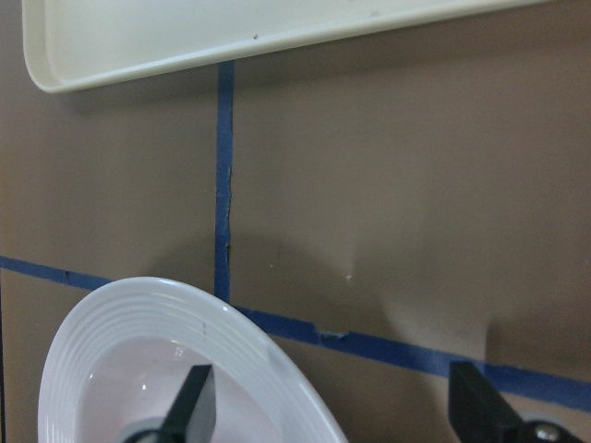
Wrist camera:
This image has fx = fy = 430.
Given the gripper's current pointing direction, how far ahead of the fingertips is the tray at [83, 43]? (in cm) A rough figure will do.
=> I'd say 13 cm.
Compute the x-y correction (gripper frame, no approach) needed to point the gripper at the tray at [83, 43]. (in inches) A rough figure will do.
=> It's 6 in to the left and 6 in up.
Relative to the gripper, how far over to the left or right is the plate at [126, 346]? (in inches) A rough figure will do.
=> About 4 in to the left.
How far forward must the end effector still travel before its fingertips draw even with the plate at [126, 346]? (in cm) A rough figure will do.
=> 6 cm along the approach axis.
